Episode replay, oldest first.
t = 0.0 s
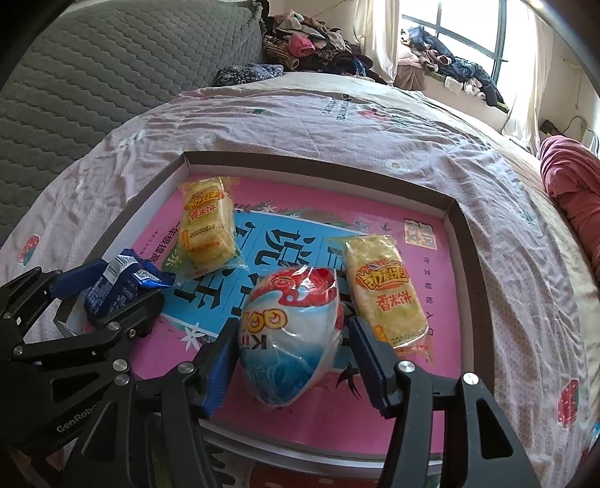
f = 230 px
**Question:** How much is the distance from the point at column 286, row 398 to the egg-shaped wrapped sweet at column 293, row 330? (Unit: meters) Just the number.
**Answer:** 0.031

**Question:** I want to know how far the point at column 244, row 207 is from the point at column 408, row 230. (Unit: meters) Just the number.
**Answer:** 0.150

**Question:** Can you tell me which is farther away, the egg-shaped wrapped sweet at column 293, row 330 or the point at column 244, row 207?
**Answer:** point at column 244, row 207

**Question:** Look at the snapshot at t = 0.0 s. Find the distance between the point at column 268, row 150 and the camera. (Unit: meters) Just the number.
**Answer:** 0.254

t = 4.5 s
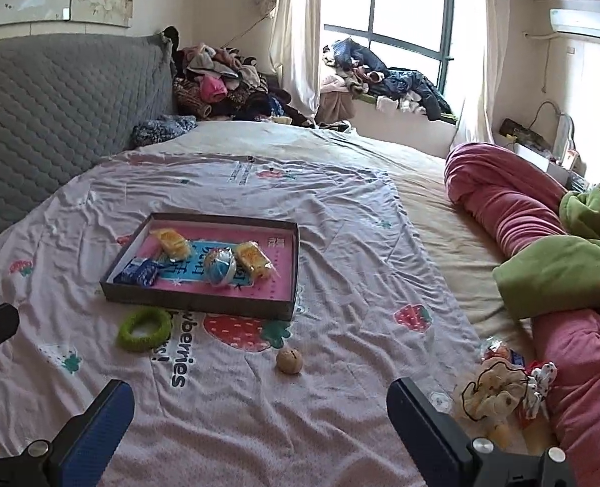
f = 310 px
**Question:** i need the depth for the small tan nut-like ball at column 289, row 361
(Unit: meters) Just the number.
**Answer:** 0.334

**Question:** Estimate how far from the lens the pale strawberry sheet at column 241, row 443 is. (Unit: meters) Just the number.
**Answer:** 0.247

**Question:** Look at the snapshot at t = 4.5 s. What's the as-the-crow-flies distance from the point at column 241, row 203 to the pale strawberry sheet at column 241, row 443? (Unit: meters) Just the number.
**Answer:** 0.528

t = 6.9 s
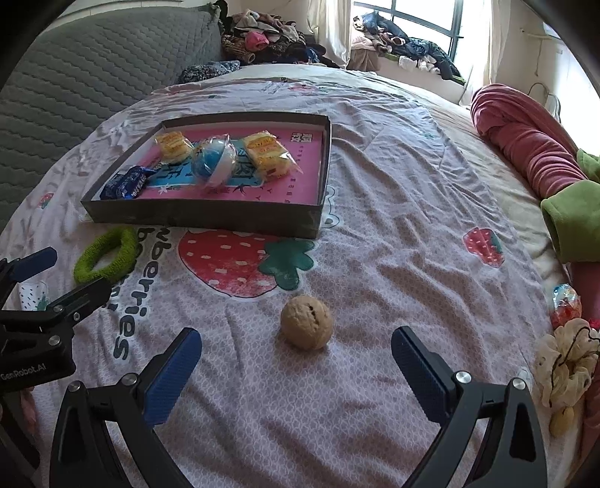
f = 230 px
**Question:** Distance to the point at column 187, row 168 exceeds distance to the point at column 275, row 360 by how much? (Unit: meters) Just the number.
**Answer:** 0.128

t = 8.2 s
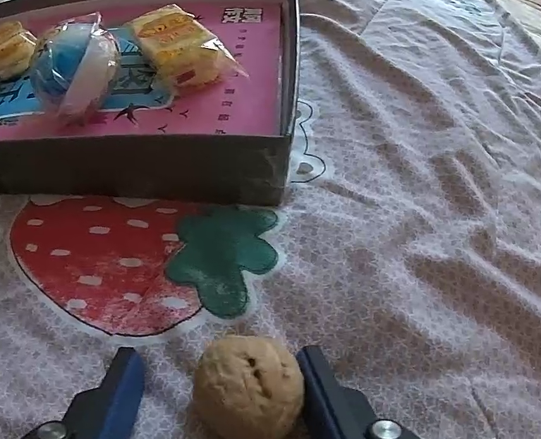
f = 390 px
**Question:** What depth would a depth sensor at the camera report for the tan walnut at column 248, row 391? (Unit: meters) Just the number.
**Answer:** 0.089

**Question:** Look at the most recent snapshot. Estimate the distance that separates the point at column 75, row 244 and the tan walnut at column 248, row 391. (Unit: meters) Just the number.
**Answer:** 0.098

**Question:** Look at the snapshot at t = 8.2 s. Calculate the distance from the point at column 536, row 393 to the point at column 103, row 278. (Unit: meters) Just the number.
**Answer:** 0.168

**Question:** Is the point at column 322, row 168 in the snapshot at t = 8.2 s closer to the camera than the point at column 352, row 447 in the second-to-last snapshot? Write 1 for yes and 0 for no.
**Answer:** 0

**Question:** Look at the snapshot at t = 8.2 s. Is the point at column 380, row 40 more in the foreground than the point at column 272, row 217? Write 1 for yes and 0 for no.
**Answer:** 0

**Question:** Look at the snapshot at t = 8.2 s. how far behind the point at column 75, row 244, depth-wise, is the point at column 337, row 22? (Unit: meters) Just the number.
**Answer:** 0.133

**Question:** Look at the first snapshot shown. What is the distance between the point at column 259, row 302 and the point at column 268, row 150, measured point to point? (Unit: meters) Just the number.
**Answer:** 0.220

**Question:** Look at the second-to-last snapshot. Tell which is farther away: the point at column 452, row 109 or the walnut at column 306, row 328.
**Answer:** point at column 452, row 109

